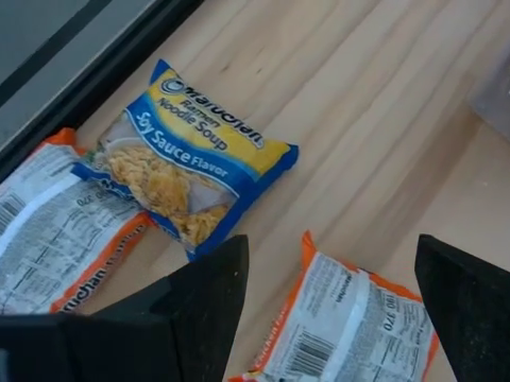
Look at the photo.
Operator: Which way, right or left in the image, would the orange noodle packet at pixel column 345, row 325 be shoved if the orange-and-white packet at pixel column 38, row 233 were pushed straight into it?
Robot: right
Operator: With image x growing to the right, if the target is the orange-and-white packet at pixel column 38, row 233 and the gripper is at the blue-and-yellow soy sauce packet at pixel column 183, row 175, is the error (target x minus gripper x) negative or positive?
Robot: negative
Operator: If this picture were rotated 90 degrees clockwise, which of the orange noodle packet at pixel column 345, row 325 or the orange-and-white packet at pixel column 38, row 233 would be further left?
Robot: the orange noodle packet
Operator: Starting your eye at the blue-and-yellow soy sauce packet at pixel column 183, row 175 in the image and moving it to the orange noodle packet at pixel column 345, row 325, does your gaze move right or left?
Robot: right
